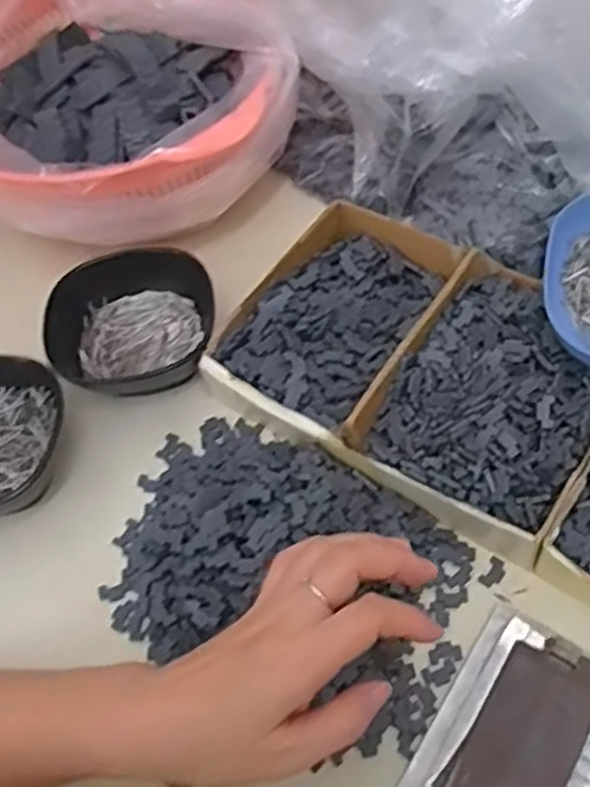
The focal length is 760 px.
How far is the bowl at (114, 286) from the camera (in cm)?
52.4
